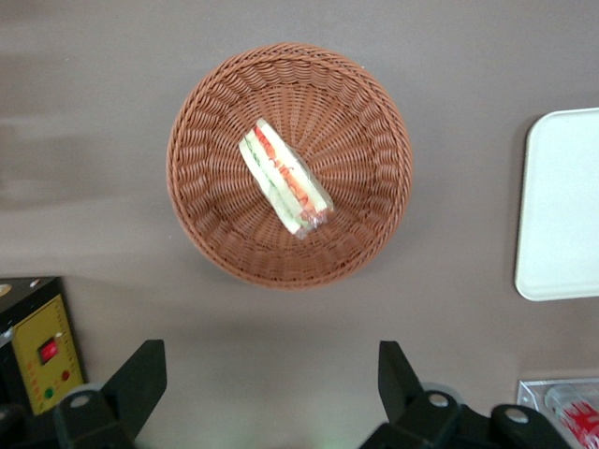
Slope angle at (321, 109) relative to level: 7 degrees
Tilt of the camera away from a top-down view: 16 degrees
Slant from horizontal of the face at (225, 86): 63 degrees
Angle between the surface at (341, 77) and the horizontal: 67 degrees
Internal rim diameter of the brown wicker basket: 27.3 cm
